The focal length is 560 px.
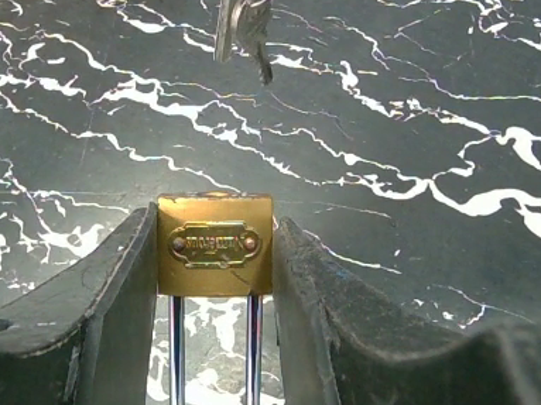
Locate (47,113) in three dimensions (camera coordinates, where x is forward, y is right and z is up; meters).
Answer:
(0.325, -0.136, 0.054)

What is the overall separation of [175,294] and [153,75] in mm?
226

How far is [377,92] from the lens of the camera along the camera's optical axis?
0.33 metres

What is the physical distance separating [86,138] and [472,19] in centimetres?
25.1

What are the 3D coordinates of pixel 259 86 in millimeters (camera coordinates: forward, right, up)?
(330, -7, 70)

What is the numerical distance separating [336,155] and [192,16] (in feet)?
0.47

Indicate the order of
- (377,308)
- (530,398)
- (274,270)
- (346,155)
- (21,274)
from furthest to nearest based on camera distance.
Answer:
(346,155)
(21,274)
(274,270)
(377,308)
(530,398)

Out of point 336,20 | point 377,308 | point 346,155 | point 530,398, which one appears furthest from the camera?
point 336,20

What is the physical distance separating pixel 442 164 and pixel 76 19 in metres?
0.26

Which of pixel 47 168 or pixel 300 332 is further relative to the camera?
pixel 47 168

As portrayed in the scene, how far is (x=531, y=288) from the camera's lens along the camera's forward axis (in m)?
0.27

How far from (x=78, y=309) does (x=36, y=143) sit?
0.26 meters

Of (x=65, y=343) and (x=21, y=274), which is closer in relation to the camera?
(x=65, y=343)

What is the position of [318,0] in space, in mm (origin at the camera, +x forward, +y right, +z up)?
(365, 32, 135)

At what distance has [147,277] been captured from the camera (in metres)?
0.13

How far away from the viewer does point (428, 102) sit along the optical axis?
1.053 feet

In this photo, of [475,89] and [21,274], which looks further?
[475,89]

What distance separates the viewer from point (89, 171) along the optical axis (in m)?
0.30

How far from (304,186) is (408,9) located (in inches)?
5.93

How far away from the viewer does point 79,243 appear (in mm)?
283

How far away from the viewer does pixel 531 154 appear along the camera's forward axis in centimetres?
30.3

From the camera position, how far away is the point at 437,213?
0.29 m

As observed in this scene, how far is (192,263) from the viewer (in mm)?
140
